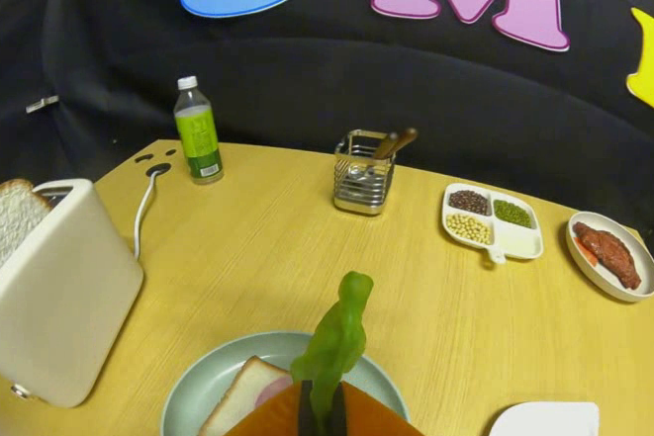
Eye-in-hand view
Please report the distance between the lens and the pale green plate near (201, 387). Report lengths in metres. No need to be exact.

0.25

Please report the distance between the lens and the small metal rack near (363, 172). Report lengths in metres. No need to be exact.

0.42

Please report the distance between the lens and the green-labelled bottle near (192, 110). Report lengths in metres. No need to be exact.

0.44

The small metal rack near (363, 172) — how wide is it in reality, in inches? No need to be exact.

3

